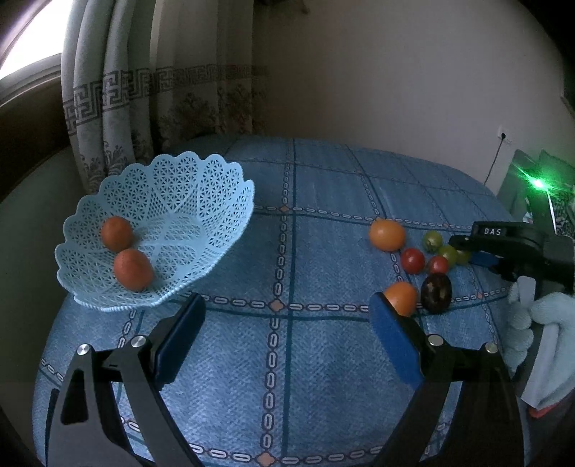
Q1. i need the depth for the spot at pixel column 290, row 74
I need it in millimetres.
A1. 874 millimetres

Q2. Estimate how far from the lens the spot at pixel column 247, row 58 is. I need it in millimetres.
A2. 539 millimetres

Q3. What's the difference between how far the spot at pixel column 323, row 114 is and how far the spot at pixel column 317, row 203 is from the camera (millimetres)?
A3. 717 millimetres

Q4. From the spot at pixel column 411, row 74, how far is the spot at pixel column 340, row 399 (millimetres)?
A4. 1325 millimetres

